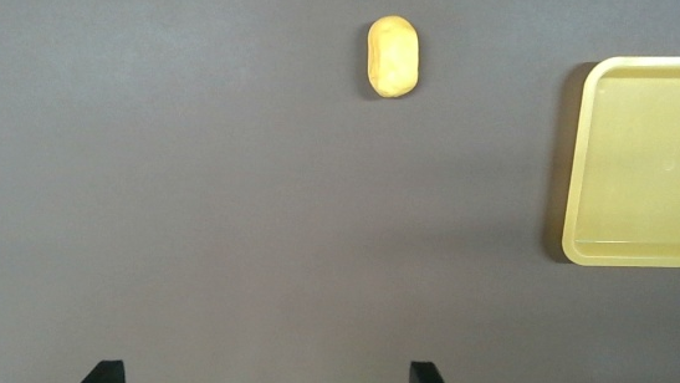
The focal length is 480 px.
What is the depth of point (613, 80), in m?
0.595
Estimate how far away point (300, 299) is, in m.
0.683
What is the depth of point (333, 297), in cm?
68.0
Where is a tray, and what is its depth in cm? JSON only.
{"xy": [630, 193], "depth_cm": 62.4}
